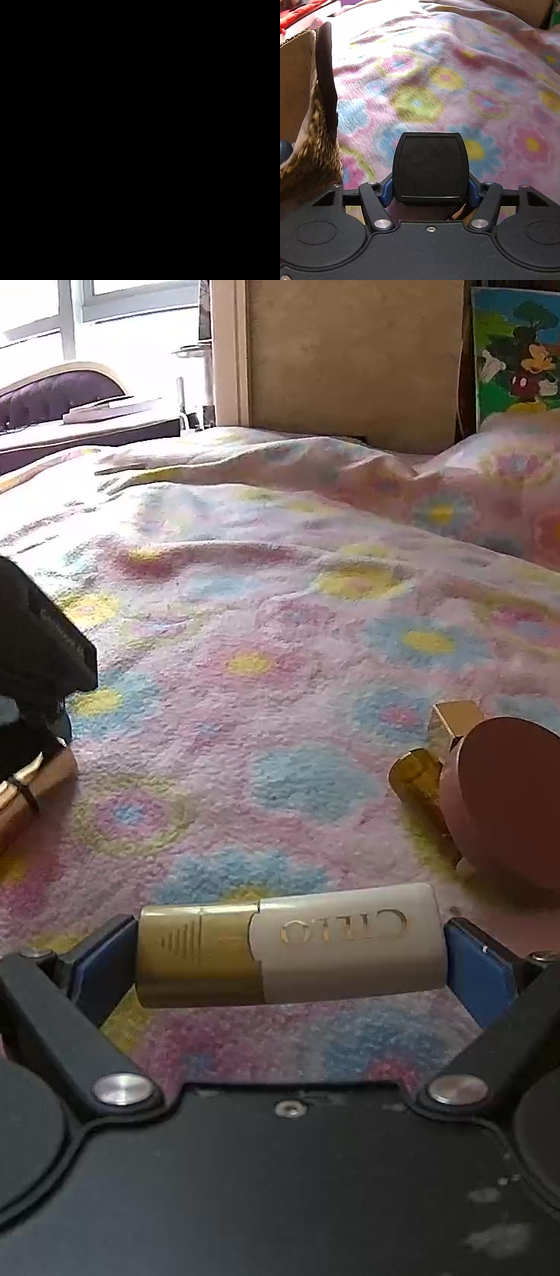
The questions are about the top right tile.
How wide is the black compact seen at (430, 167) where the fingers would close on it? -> 57 mm.
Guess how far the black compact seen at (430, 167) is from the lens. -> 120 mm.
